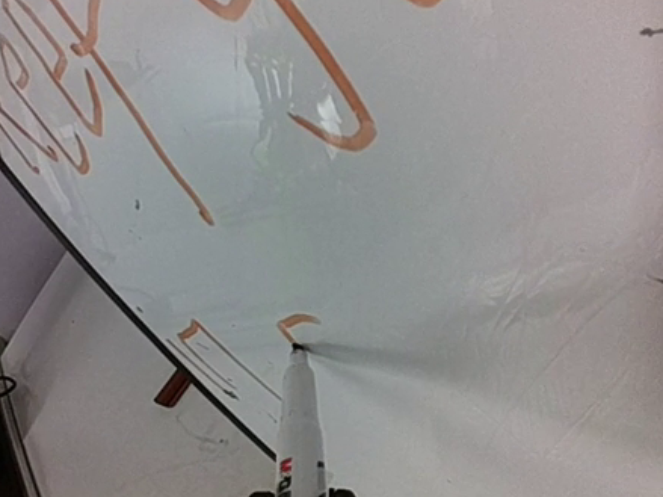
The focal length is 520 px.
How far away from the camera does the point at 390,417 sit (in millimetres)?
147

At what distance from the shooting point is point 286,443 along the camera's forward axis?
0.103 m

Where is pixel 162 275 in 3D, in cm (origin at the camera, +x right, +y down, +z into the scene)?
(-5.0, 0.8, 14.9)

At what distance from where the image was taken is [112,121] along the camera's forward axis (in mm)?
108

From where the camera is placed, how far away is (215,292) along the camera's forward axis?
141mm

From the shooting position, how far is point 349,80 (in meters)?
0.076

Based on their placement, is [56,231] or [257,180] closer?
[257,180]

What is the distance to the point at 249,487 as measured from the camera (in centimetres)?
29.5

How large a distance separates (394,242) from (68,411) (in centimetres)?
45.7

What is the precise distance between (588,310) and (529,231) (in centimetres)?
2.1

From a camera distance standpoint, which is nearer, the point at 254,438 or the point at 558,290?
the point at 558,290

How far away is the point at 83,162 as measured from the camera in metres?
0.125

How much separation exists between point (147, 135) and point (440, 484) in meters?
0.147

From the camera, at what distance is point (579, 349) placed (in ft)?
0.309

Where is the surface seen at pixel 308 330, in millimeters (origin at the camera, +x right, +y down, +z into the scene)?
(-6, 21, 132)

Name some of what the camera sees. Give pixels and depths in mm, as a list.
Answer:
- marker (299,428): 108 mm

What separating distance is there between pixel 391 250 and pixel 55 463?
0.460 metres

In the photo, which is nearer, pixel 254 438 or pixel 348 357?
pixel 348 357
